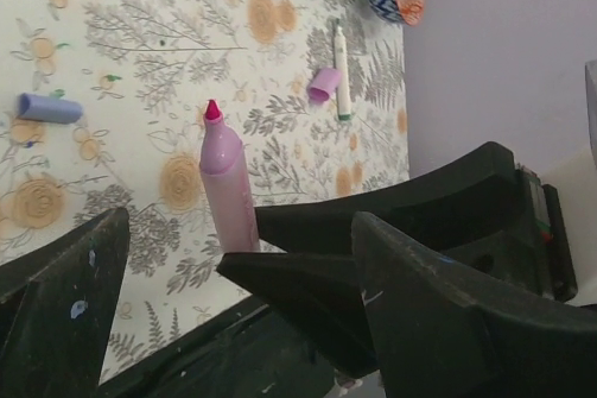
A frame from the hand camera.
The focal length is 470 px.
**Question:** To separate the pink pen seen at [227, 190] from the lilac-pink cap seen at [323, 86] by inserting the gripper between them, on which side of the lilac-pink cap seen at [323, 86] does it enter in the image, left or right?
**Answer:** Left

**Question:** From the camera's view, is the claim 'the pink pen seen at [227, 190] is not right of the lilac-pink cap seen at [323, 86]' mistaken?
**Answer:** No

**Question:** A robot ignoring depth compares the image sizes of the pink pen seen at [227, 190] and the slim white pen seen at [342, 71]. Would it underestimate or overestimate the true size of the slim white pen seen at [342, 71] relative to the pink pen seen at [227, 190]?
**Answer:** Underestimate

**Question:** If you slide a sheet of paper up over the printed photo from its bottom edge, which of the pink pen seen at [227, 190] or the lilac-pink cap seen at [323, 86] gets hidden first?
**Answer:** The pink pen

